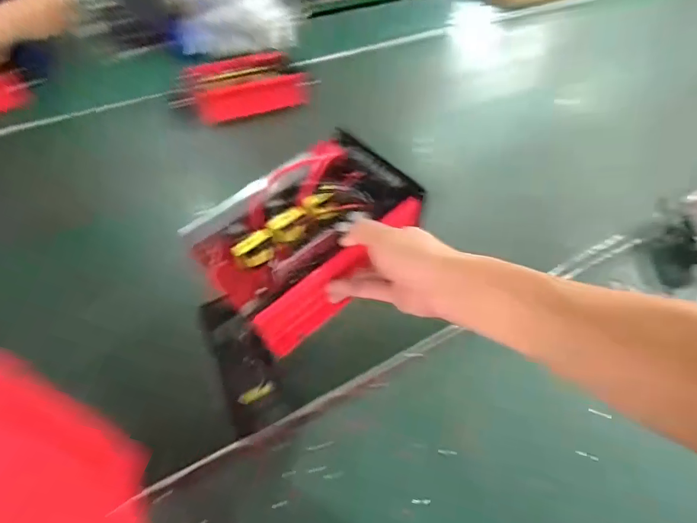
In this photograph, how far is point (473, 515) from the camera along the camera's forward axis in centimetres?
38.0

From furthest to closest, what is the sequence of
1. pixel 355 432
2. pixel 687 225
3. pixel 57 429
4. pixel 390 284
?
pixel 687 225 > pixel 355 432 > pixel 390 284 > pixel 57 429

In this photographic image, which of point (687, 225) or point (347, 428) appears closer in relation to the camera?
point (347, 428)

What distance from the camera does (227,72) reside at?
0.817 metres

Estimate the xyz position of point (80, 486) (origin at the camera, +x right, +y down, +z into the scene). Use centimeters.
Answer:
(-18.8, 15.8, 29.2)

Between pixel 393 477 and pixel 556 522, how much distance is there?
0.479ft

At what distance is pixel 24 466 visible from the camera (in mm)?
242

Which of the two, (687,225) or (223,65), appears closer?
(687,225)

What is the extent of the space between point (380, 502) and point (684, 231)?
1.830 feet

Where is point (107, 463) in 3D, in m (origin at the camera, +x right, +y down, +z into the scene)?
(-0.187, 0.157, 0.322)

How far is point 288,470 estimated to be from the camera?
1.292 ft

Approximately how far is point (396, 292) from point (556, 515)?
24.3 cm

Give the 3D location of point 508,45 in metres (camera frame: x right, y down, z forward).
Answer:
(0.574, -0.773, 1.483)

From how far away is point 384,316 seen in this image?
1.783 feet

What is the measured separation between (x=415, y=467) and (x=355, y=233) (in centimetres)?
23.3

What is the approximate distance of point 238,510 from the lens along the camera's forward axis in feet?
1.221

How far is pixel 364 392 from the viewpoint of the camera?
442mm

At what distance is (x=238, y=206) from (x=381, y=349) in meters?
0.260

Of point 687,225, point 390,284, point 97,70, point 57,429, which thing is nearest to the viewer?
point 57,429

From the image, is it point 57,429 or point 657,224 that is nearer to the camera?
point 57,429

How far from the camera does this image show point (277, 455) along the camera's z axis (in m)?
0.404

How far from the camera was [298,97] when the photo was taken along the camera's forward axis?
0.884m

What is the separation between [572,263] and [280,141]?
62.1 centimetres
